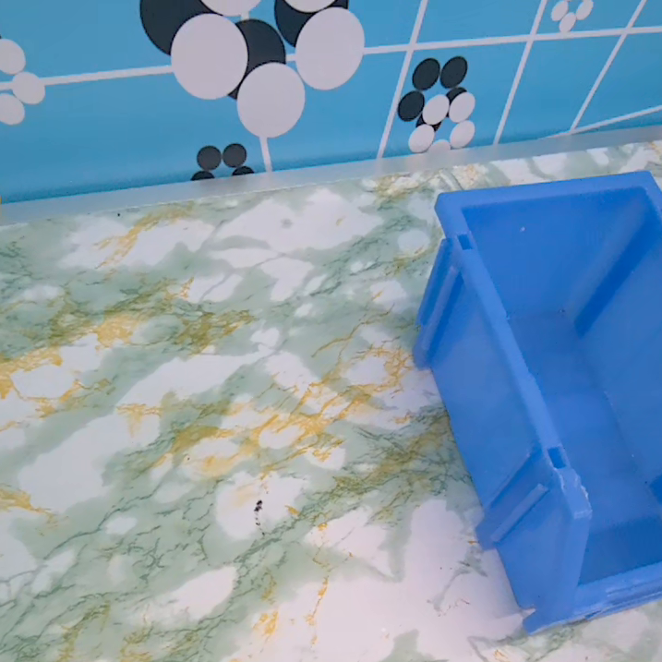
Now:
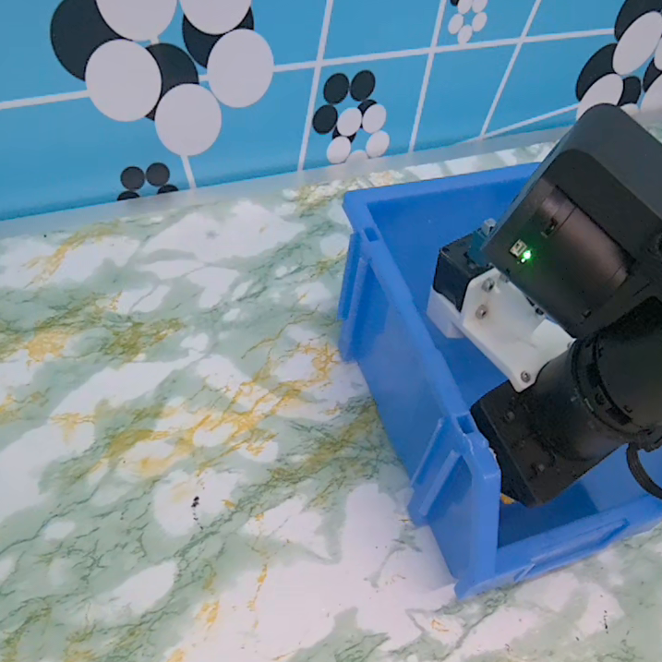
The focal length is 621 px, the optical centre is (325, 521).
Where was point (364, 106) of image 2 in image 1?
[452, 94]
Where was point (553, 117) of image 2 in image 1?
[649, 115]
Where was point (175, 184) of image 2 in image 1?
[251, 166]
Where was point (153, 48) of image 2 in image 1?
[243, 24]
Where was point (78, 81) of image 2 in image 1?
[164, 55]
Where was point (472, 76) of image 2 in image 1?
[569, 67]
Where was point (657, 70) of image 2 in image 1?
out of view
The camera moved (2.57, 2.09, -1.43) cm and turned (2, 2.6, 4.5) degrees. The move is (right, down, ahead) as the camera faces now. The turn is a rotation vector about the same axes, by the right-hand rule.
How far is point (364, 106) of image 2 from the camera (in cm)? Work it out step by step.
In image 1: (452, 94)
Lens distortion: small, but non-square pixels can throw off triangulation
Estimated depth ~ 57.0 cm
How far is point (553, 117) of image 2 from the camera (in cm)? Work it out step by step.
In image 1: (649, 115)
Lens distortion: small, but non-square pixels can throw off triangulation
Estimated depth ~ 67.5 cm
